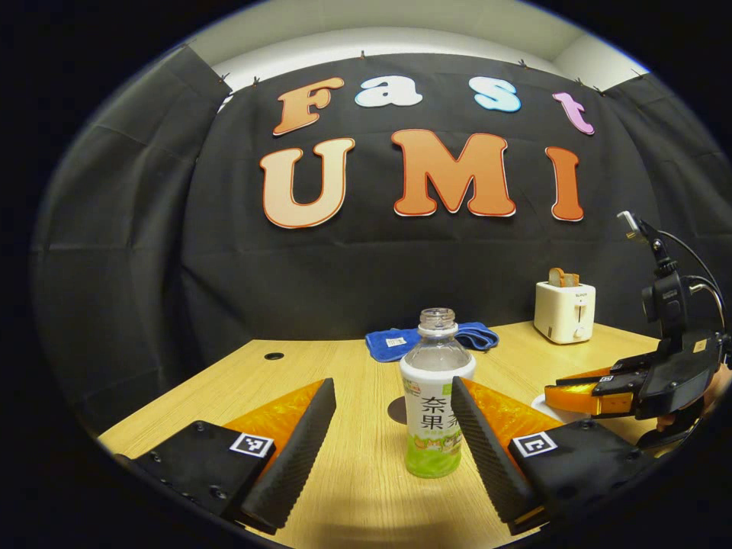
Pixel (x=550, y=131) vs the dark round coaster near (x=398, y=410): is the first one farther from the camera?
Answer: yep
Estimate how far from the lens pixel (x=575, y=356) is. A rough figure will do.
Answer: roughly 38 cm
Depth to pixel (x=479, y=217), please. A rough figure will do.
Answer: roughly 65 cm
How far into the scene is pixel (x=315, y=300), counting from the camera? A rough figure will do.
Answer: roughly 72 cm
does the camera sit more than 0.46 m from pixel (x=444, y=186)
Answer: yep
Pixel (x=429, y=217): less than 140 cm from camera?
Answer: yep
